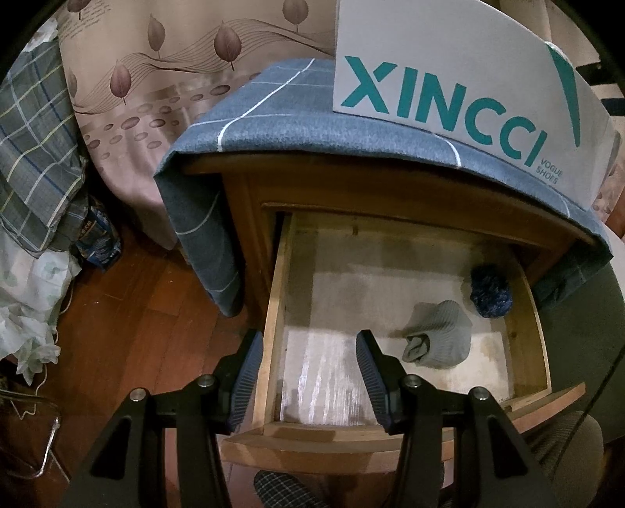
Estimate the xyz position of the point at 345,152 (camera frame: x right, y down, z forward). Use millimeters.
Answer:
(19, -58, 111)

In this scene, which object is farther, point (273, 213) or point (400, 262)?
point (400, 262)

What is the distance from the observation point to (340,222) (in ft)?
1.20

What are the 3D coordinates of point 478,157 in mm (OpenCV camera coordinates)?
(106, -69, 110)

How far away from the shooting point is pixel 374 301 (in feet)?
1.03

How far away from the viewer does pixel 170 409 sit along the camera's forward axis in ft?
0.20

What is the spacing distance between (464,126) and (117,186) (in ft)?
2.29

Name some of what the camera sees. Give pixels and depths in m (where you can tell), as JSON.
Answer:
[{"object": "rolled grey garment", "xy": [440, 336], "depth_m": 0.252}, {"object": "wooden drawer", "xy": [274, 313], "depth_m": 0.231}, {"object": "white shoe box marked XINCCI", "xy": [449, 78]}, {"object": "wooden floor", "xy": [137, 321], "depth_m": 0.551}, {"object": "blue checked cloth", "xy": [274, 106], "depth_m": 0.147}]

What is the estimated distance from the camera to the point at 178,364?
19.61 inches

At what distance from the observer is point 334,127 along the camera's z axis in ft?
0.36

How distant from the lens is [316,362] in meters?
0.27

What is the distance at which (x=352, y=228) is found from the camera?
0.37 m

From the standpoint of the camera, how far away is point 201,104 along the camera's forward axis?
387 millimetres

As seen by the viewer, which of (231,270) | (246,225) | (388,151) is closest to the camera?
(388,151)

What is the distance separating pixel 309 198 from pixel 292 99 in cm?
8.9

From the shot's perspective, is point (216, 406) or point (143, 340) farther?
point (143, 340)

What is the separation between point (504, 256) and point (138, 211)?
3.011 ft

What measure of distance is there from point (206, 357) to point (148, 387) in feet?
0.62
